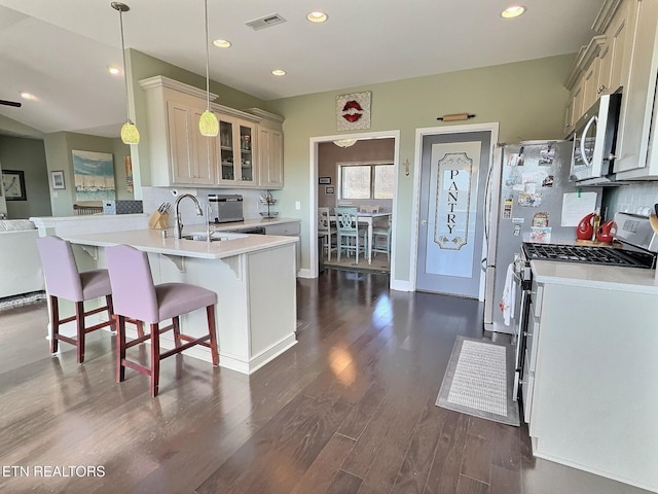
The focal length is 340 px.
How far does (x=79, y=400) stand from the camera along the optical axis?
2088mm

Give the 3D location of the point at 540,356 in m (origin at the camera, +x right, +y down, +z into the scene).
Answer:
(1.02, 0.53, 1.65)

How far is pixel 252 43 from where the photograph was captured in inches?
129

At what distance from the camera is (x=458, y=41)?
3240mm

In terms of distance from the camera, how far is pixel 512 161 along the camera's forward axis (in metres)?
2.99

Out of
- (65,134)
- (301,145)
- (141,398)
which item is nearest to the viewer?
(141,398)

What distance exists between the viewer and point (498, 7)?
8.67 ft

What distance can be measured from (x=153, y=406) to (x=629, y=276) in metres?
2.64

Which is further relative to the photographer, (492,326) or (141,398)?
(492,326)

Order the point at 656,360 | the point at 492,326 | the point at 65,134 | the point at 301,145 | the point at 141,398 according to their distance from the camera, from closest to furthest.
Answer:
1. the point at 656,360
2. the point at 141,398
3. the point at 492,326
4. the point at 301,145
5. the point at 65,134

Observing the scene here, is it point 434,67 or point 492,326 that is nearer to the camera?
point 492,326

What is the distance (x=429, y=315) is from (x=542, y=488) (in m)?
2.16

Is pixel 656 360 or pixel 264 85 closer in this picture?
pixel 656 360

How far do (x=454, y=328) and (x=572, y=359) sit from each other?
1.71 metres

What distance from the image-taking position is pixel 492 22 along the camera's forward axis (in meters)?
2.87

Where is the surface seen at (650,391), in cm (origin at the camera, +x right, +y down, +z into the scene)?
(137, 62, 145)

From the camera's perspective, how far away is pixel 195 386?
7.45 feet

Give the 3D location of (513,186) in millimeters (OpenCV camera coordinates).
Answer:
(1631, -532, 3002)

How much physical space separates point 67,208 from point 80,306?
6.21 metres

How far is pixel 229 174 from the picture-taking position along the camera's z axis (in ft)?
14.5

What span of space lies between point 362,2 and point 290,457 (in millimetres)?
3060

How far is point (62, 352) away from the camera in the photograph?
2713 mm

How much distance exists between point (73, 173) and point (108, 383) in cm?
664
